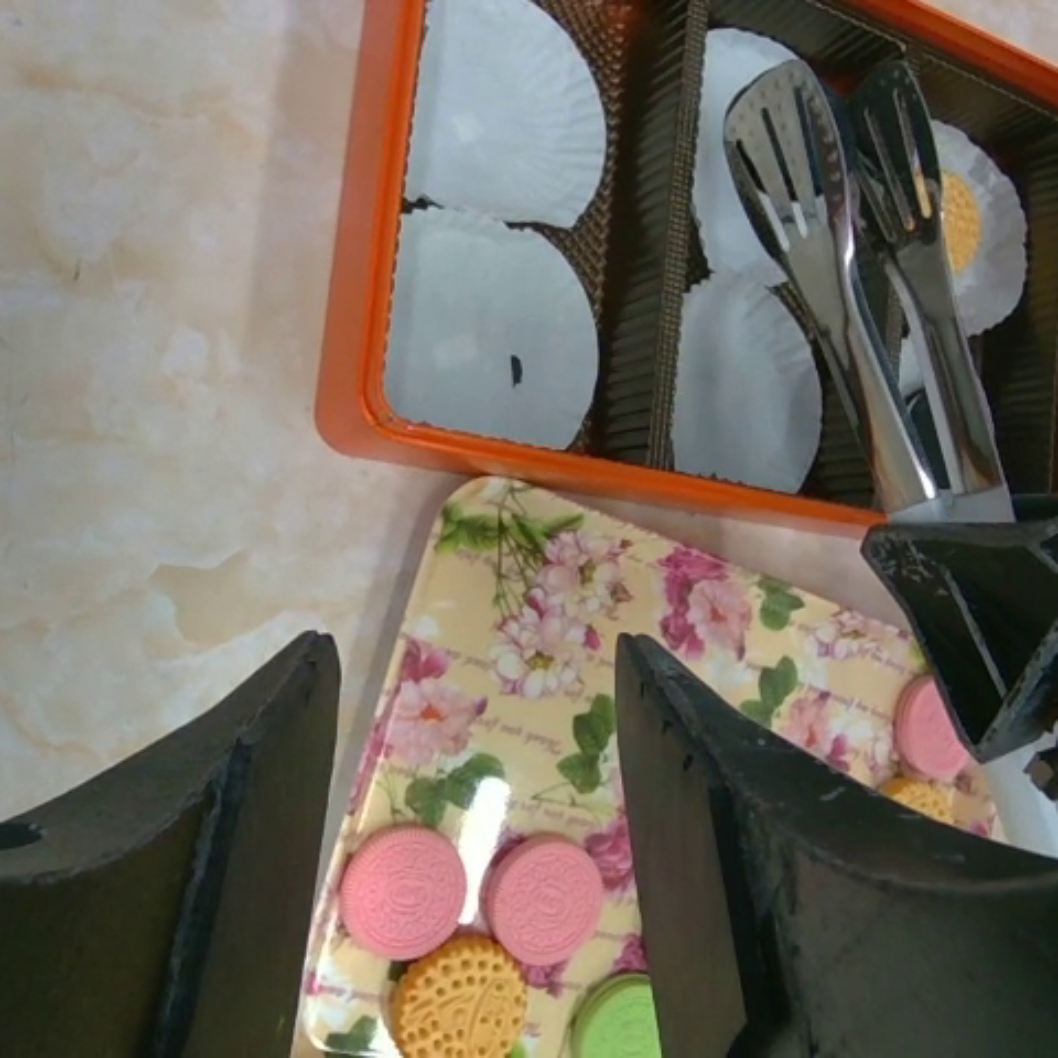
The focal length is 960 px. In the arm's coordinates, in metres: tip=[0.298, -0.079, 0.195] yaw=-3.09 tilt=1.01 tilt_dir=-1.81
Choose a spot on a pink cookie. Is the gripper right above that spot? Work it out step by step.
Pink cookie: pixel (402, 876)
Going straight down, the gripper lands at: (250, 625)
Gap right in the image: about 0.052 m
Gap up in the image: about -0.085 m
Image right, in the arm's axes = (cos(yaw), sin(yaw)) = (cos(-3.09), sin(-3.09)) = (-0.999, -0.052)
Image up, in the arm's axes = (-sin(yaw), cos(yaw)) = (0.052, -0.999)
Move = gap right * image right + gap up * image up = 0.052 * (-0.999, -0.052) + (-0.085) * (0.052, -0.999) = (-0.056, 0.082) m
New position = tip + move = (0.298, -0.079) + (-0.056, 0.082) = (0.242, 0.003) m
Distance to move = sqrt((-0.056)^2 + 0.082^2) = 0.099 m
Lined up (within 0.02 m)? 0.099 >= 0.02, so no
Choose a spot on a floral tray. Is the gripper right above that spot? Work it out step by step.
Floral tray: pixel (545, 578)
Going straight down, the gripper lands at: (250, 625)
Gap right in the image: about 0.107 m
Gap up in the image: about 0.017 m
Image right, in the arm's axes = (cos(yaw), sin(yaw)) = (cos(-3.09), sin(-3.09)) = (-0.999, -0.052)
Image up, in the arm's axes = (-sin(yaw), cos(yaw)) = (0.052, -0.999)
Move = gap right * image right + gap up * image up = 0.107 * (-0.999, -0.052) + 0.017 * (0.052, -0.999) = (-0.106, -0.023) m
New position = tip + move = (0.298, -0.079) + (-0.106, -0.023) = (0.192, -0.102) m
Distance to move = sqrt((-0.106)^2 + (-0.023)^2) = 0.108 m
Lined up (within 0.02 m)? 0.108 >= 0.02, so no
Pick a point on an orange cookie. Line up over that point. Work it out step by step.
Orange cookie: pixel (461, 997)
Going straight down, the gripper lands at: (250, 625)
Gap right in the image: about 0.073 m
Gap up in the image: about -0.127 m
Image right, in the arm's axes = (cos(yaw), sin(yaw)) = (cos(-3.09), sin(-3.09)) = (-0.999, -0.052)
Image up, in the arm's axes = (-sin(yaw), cos(yaw)) = (0.052, -0.999)
Move = gap right * image right + gap up * image up = 0.073 * (-0.999, -0.052) + (-0.127) * (0.052, -0.999) = (-0.080, 0.123) m
New position = tip + move = (0.298, -0.079) + (-0.080, 0.123) = (0.218, 0.044) m
Distance to move = sqrt((-0.080)^2 + 0.123^2) = 0.147 m
Lined up already (within 0.02 m)? 0.147 >= 0.02, so no
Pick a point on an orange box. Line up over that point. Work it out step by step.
Orange box: pixel (999, 89)
Going straight down, the gripper lands at: (250, 625)
Gap right in the image: about 0.302 m
Gap up in the image: about 0.227 m
Image right, in the arm's axes = (cos(yaw), sin(yaw)) = (cos(-3.09), sin(-3.09)) = (-0.999, -0.052)
Image up, in the arm's axes = (-sin(yaw), cos(yaw)) = (0.052, -0.999)
Move = gap right * image right + gap up * image up = 0.302 * (-0.999, -0.052) + 0.227 * (0.052, -0.999) = (-0.290, -0.242) m
New position = tip + move = (0.298, -0.079) + (-0.290, -0.242) = (0.008, -0.321) m
Distance to move = sqrt((-0.290)^2 + (-0.242)^2) = 0.378 m
Lined up already (within 0.02 m)? 0.378 >= 0.02, so no
